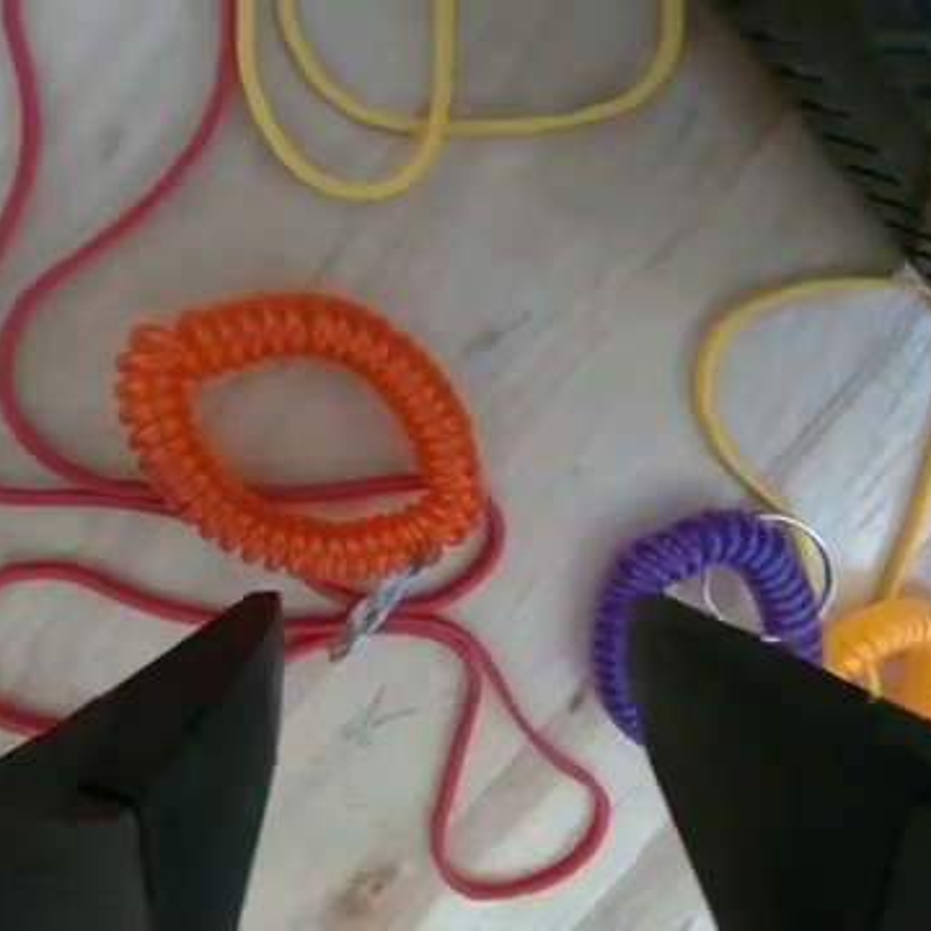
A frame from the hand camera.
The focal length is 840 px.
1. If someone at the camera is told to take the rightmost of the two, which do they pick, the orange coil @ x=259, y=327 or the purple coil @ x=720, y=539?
the purple coil
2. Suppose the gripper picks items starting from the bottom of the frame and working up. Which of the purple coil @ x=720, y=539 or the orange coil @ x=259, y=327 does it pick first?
the purple coil
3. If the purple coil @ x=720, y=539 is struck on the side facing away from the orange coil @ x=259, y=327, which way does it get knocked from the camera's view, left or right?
left
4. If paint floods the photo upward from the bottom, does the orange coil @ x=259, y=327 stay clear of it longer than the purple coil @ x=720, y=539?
yes
